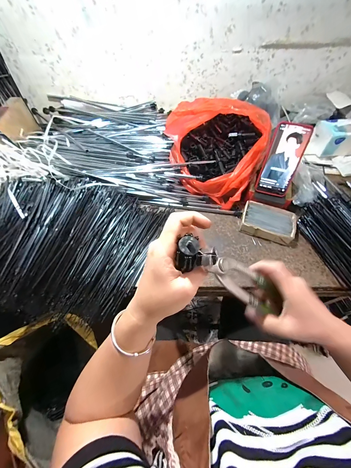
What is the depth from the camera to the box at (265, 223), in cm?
52.1
